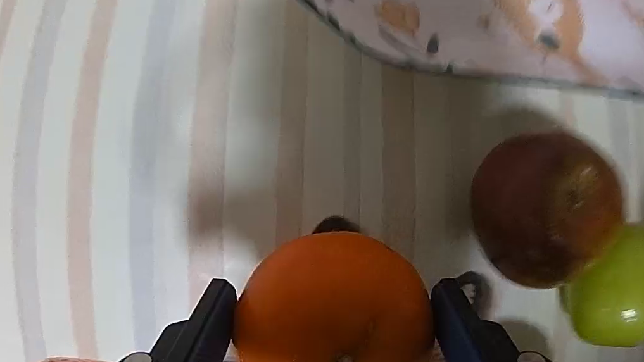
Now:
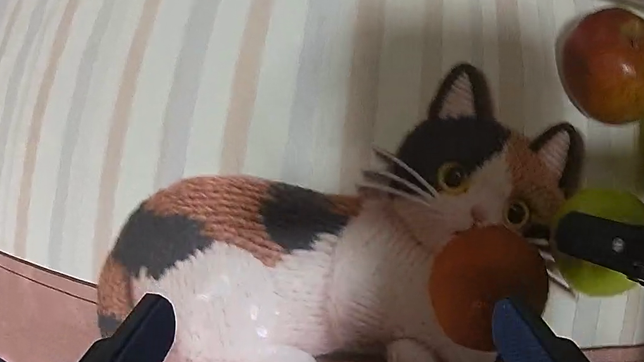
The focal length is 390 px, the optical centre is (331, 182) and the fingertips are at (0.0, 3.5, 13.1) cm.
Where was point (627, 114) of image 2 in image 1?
[555, 280]
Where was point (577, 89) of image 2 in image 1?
[493, 246]
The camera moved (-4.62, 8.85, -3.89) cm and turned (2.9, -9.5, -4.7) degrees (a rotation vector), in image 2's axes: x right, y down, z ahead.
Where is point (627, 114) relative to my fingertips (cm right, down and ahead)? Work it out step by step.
Same point in image 1: (555, 280)
Lens distortion: too large to triangulate
Depth by eye: about 15.2 cm
Right of the camera: about 14.9 cm
Down from the camera: about -3.4 cm
From the fingertips = (right, down, depth) - fingertips = (14.9, -3.4, 15.2) - (0.0, 3.5, 13.1) = (14.9, -6.9, 2.1) cm
Would the fingertips close on that exact spot? no
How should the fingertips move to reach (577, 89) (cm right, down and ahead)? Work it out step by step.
Same point in image 1: (493, 246)
Lens distortion: too large to triangulate
Depth by eye: about 17.1 cm
Right of the camera: about 12.9 cm
Down from the camera: about -4.9 cm
From the fingertips = (right, down, depth) - fingertips = (12.9, -4.9, 17.1) - (0.0, 3.5, 13.1) = (12.9, -8.4, 4.0) cm
Would the fingertips close on that exact spot? no
